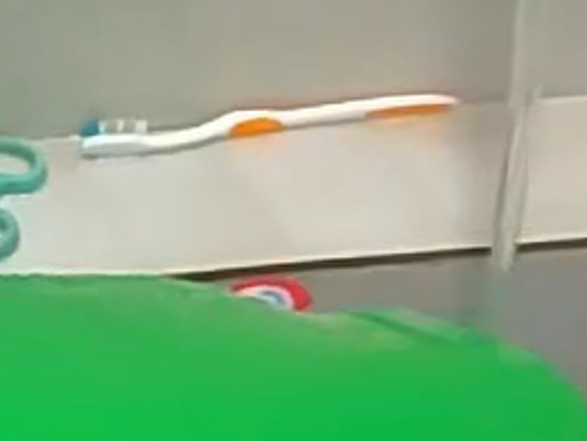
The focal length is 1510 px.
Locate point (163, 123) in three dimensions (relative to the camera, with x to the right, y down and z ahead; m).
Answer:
(-0.061, -0.045, 0.702)

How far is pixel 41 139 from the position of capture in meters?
0.697

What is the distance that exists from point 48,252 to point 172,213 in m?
0.060

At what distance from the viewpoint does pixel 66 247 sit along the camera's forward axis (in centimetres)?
67.5

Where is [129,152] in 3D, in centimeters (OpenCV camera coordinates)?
(-7.6, -3.2, 70.0)

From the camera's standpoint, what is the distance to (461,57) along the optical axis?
70.8cm

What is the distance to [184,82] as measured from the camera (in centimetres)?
69.4

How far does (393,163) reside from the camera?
27.78 inches

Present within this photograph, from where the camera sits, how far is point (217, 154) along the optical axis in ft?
2.308

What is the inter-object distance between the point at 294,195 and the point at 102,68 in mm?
106

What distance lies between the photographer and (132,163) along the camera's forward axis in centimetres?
69.9

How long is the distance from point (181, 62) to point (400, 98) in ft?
0.349

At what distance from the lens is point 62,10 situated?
0.647 metres

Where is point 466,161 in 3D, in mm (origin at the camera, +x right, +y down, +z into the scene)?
(80, -27, 704)

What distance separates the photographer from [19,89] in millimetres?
679
